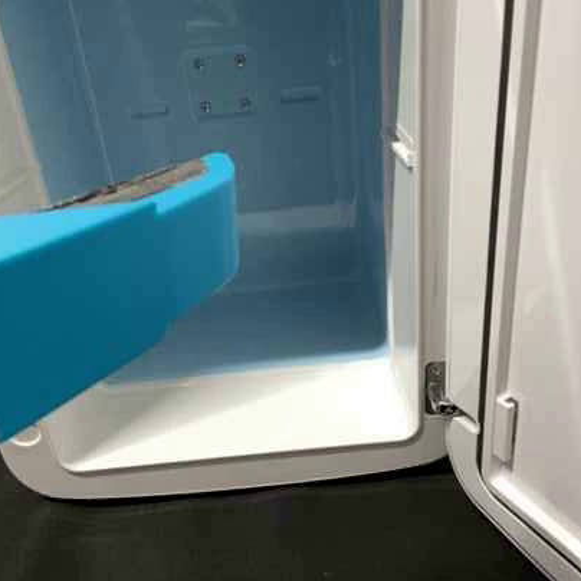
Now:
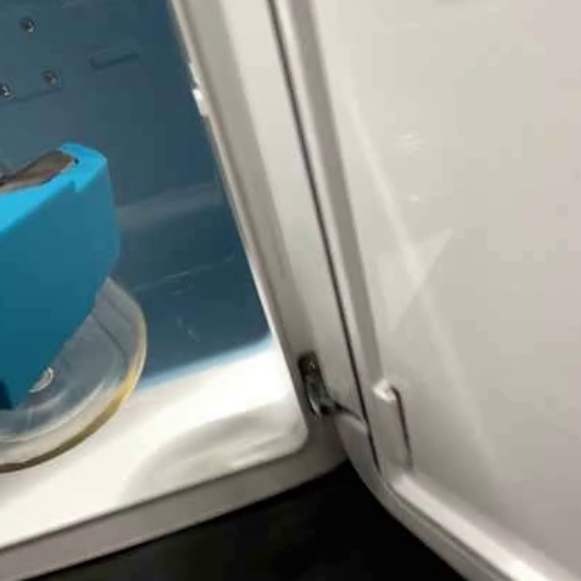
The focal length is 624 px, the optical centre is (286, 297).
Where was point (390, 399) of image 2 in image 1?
[509, 406]
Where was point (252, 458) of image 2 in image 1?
[368, 438]
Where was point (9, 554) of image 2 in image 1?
[163, 471]
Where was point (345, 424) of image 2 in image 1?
[457, 425]
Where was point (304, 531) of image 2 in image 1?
[400, 505]
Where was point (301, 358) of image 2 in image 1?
[428, 365]
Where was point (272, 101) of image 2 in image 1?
[474, 167]
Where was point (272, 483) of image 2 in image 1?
[378, 463]
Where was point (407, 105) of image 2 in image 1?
out of view
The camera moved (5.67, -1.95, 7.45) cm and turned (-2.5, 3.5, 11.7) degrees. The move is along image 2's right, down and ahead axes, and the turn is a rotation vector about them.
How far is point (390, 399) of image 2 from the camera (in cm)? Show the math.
Match in image 1: (509, 406)
Lens distortion: small
Without the rotation = (509, 406) rotated by (2.5, -3.5, -11.7) degrees = (480, 334)
Parallax in x = 480 - 390 = 90 px
Pixels from centre = 480 - 286 = 194 px
Depth = (focal length * move right - pixels from centre * move ahead) / parallax = (624 * 5.67 - 194 * 7.45) / 90 = (3538.08 - 1445.3) / 90 = 2092.78 / 90 = 23.3 cm
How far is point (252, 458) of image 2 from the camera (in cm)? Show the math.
Match in image 1: (368, 438)
Lens distortion: small
Without the rotation = (368, 438) rotated by (2.5, -3.5, -11.7) degrees = (353, 394)
Parallax in x = 353 - 252 = 101 px
Pixels from centre = 353 - 286 = 67 px
Depth = (focal length * move right - pixels from centre * move ahead) / parallax = (624 * 5.67 - 67 * 7.45) / 101 = (3538.08 - 499.15) / 101 = 3038.93 / 101 = 30.1 cm
